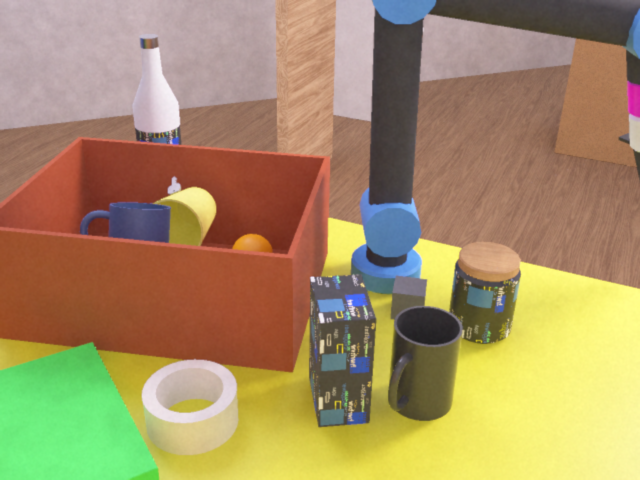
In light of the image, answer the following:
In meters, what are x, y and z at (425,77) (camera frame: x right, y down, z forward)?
(0.606, -0.934, 4.224)

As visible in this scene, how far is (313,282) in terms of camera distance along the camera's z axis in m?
0.841

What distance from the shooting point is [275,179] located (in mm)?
1132

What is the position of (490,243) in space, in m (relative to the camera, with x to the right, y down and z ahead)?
(0.231, 0.005, 0.996)

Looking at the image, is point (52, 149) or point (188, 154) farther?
point (52, 149)

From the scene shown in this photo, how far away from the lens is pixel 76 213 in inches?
45.53

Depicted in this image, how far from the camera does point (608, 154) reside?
3240 mm

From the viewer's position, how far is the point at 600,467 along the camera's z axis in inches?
31.69

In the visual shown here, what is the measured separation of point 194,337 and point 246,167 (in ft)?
1.020

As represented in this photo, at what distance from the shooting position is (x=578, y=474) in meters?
0.796

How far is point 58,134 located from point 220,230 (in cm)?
253.2

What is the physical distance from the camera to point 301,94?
281.6cm

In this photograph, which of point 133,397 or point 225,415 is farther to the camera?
point 133,397

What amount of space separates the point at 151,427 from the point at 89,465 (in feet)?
0.248

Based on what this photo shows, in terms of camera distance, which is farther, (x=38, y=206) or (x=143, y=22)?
(x=143, y=22)

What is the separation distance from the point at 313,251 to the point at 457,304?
8.21 inches

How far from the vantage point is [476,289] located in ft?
3.107
